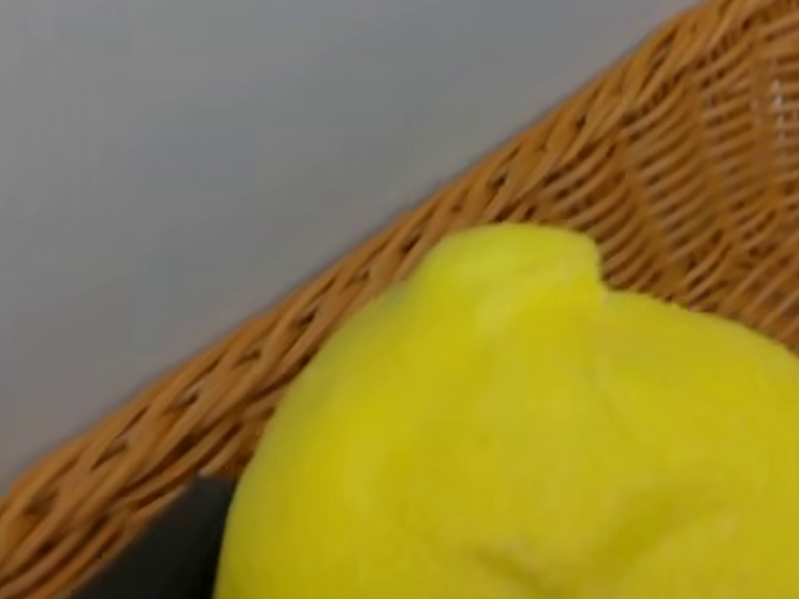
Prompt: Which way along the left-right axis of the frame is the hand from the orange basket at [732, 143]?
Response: left

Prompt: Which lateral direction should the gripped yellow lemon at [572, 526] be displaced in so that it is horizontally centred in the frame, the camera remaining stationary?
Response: left

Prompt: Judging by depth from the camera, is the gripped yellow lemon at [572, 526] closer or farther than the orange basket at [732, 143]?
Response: closer

